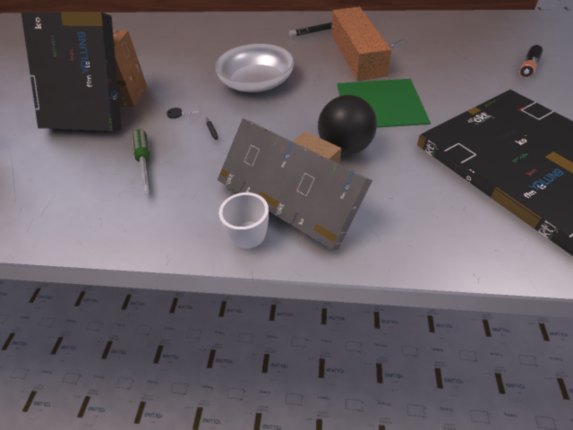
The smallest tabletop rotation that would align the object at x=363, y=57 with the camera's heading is 7 deg.
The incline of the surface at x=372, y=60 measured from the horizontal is 90 deg.
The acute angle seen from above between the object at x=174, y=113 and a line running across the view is 14 deg.
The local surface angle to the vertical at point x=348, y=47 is 0 deg.
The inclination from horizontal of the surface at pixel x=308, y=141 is 0 deg.
